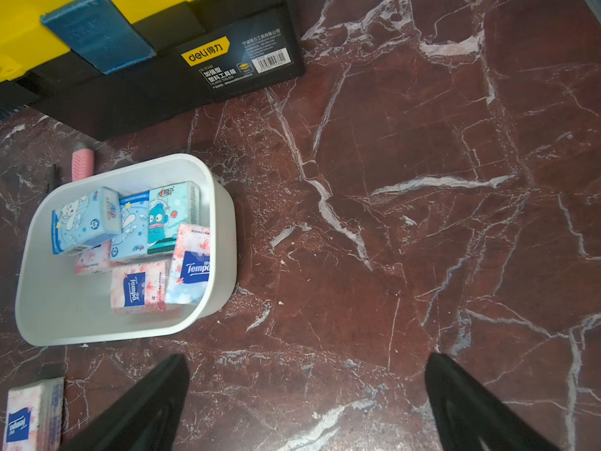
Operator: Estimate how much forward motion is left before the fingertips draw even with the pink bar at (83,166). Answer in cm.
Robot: 30.1 cm
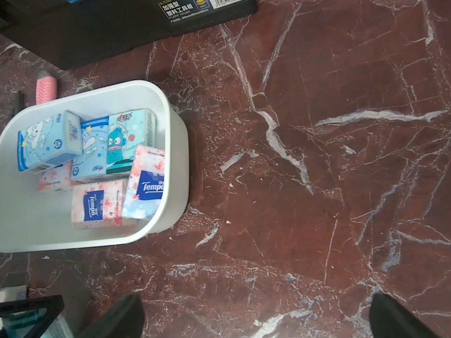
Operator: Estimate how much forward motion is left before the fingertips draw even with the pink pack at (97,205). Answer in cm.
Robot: 17.4 cm
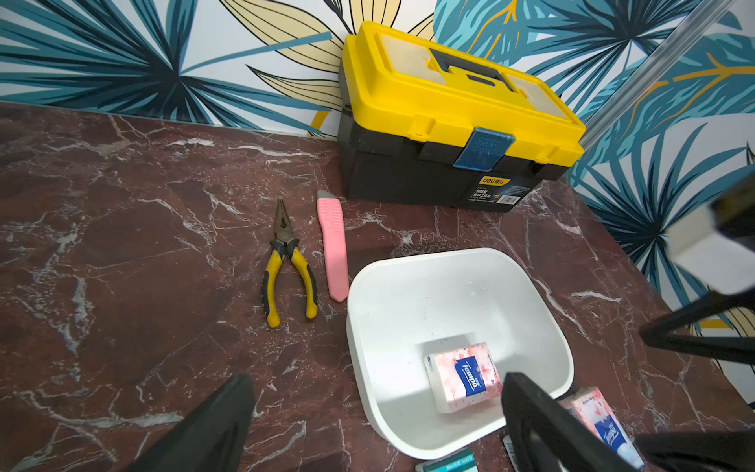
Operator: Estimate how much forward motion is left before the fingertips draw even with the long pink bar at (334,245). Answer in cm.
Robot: 23.9 cm
